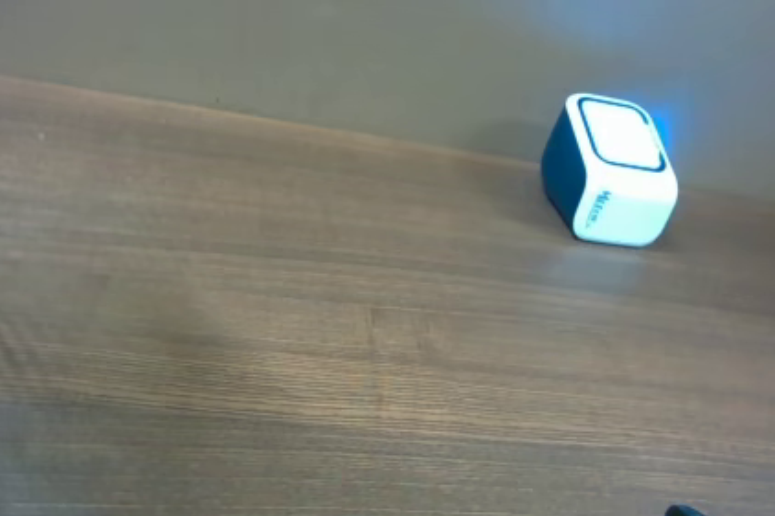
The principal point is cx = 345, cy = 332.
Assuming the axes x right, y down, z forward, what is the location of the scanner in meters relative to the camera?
(0.222, -0.135, 0.492)

